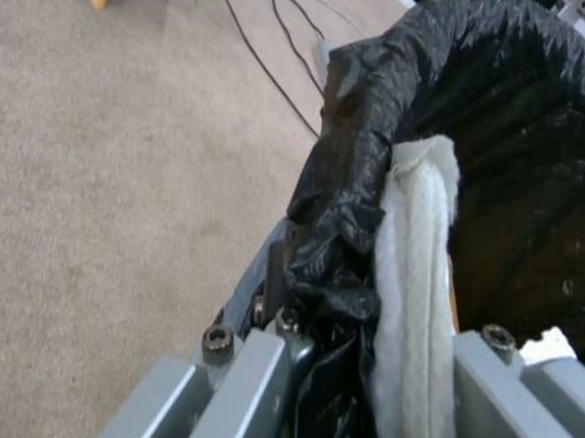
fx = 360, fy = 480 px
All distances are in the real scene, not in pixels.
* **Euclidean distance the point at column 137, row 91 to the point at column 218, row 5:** 49.0 centimetres
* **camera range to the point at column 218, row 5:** 113.2 centimetres
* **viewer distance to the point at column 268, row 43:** 120.5 centimetres
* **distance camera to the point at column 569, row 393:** 7.0 centimetres
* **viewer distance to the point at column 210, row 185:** 74.2 centimetres
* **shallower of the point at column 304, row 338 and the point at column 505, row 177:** The point at column 304, row 338
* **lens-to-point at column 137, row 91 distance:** 75.3 centimetres
